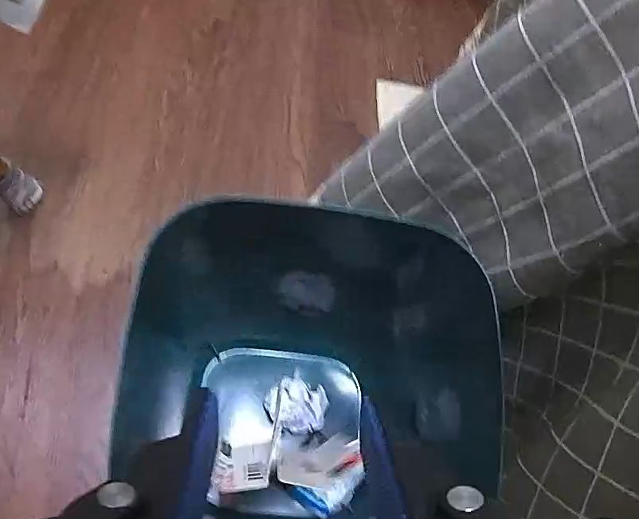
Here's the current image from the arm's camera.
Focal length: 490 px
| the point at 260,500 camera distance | 46.6 cm |
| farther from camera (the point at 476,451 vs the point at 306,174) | the point at 306,174 |
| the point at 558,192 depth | 24.6 cm |
